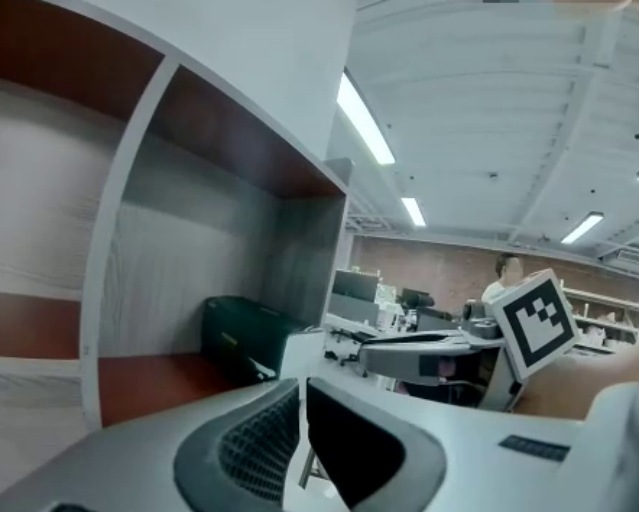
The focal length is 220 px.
depth of pixel 109,190
A rough figure will do. Answer: 90 mm
What's the depth of pixel 380,155 in this frame? A rough figure will do. Answer: 2062 mm
please estimate depth for pixel 132,391
A rough figure will do. Answer: 138 mm
How far from the camera would you say pixel 477,132 is? A rough figure will do. Answer: 1895 mm
Which one is farther, camera-wise: pixel 213,368 or pixel 289,370? Answer: pixel 213,368
depth of pixel 112,376
A rough figure will do. Answer: 142 mm
Distance, pixel 132,391 to pixel 477,132? A rough figure will do. Answer: 2903 mm
